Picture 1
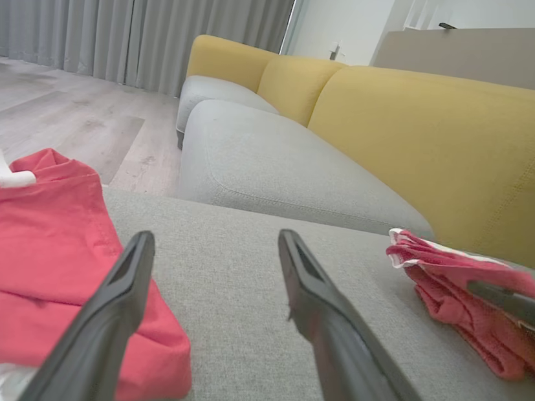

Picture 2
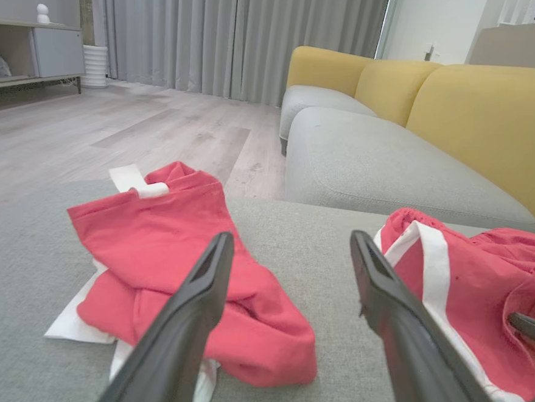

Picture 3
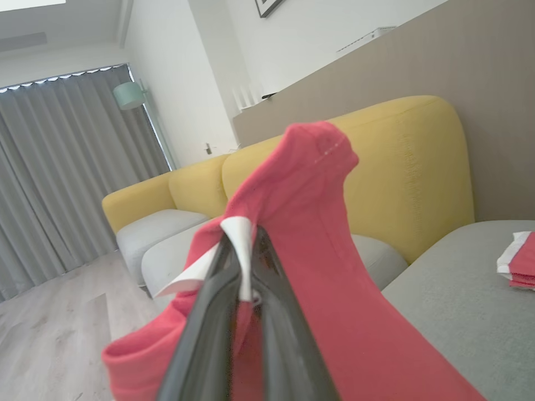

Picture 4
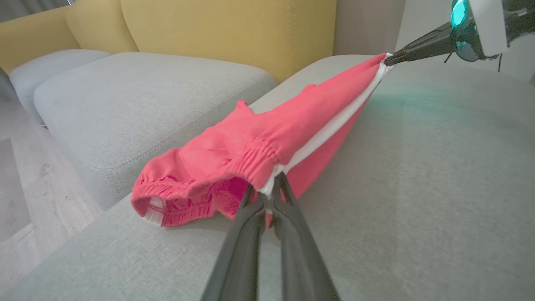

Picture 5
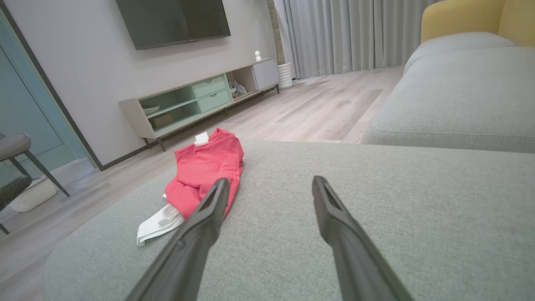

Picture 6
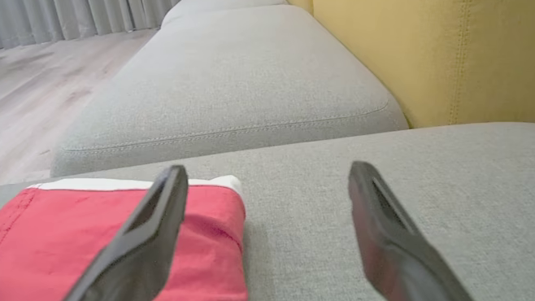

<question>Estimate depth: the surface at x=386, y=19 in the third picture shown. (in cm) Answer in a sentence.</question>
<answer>Looking through the camera, the surface at x=386, y=19 in the third picture shown is about 114.5cm away.</answer>
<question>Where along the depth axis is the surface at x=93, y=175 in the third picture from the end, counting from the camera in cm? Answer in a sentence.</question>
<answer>The distance between the lens and the surface at x=93, y=175 in the third picture from the end is 39.5cm.</answer>
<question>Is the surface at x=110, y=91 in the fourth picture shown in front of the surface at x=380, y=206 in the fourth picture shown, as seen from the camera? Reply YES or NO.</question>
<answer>NO</answer>
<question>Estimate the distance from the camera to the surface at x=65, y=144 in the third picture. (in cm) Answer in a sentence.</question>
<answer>As far as I can tell, the surface at x=65, y=144 in the third picture is 282.7cm from the camera.</answer>
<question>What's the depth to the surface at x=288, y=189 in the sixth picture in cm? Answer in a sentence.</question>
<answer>Relative to the camera, the surface at x=288, y=189 in the sixth picture sits at a depth of 34.1cm.</answer>
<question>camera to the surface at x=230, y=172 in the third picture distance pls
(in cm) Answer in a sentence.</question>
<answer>From the lens, the surface at x=230, y=172 in the third picture is about 151.6cm away.</answer>
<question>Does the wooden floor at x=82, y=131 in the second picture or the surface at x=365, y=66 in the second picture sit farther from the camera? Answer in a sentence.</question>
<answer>Between the wooden floor at x=82, y=131 in the second picture and the surface at x=365, y=66 in the second picture, the one lying at greater depth is the surface at x=365, y=66 in the second picture.</answer>
